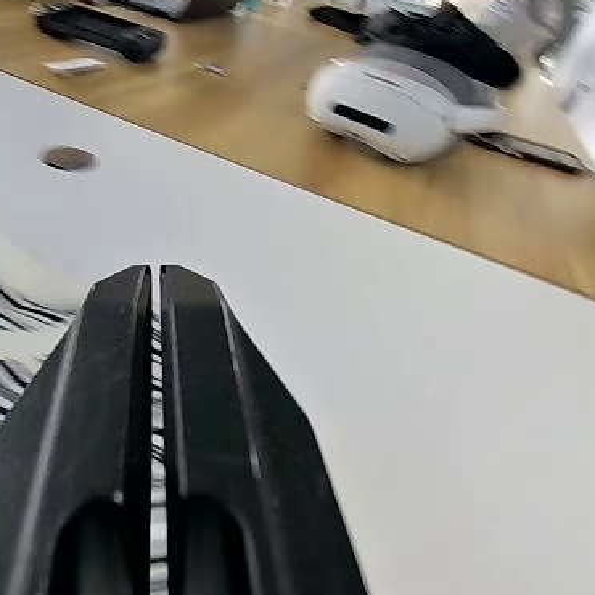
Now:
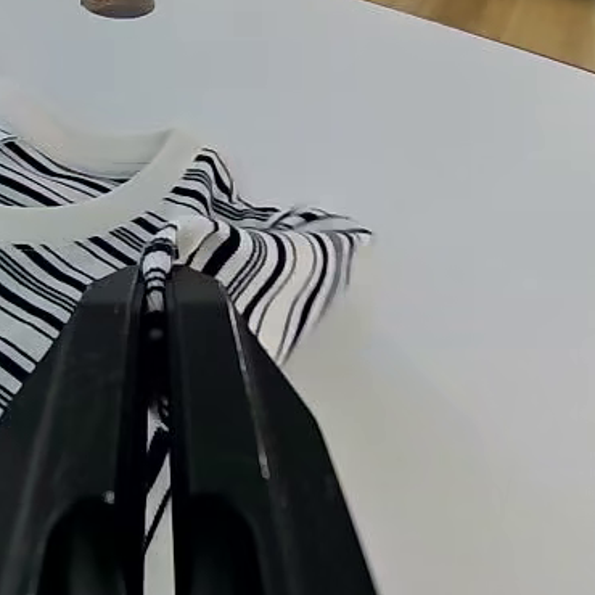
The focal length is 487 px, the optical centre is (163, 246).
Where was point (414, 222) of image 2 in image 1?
[269, 328]
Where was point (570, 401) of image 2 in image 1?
[359, 448]
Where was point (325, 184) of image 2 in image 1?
hidden
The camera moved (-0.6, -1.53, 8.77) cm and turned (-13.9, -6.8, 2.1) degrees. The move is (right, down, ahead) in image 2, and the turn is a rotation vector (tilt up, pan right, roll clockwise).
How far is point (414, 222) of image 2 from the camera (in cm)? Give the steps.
In image 1: (269, 328)
Lens distortion: small
Without the rotation = (269, 328) rotated by (13.9, 6.8, -2.1) degrees = (331, 205)
Disparity in x = 331 − 414 = -83 px
Pixels from centre = 331 − 163 = 168 px
Depth = (focal length × move right − pixels from centre × move ahead) ÷ disparity = (487 × (-0.6) − 168 × 8.77) ÷ (-83) = (-292.2 − 1473.36) ÷ (-83) = -1765.56 ÷ (-83) = 21.3 cm
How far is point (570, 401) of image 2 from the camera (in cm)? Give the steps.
In image 1: (359, 448)
Lens distortion: small
Without the rotation = (359, 448) rotated by (13.9, 6.8, -2.1) degrees = (419, 319)
Disparity in x = 419 − 570 = -151 px
Pixels from centre = 419 − 163 = 256 px
Depth = (focal length × move right − pixels from centre × move ahead) ÷ disparity = (487 × (-0.6) − 256 × 8.77) ÷ (-151) = (-292.2 − 2245.12) ÷ (-151) = -2537.32 ÷ (-151) = 16.8 cm
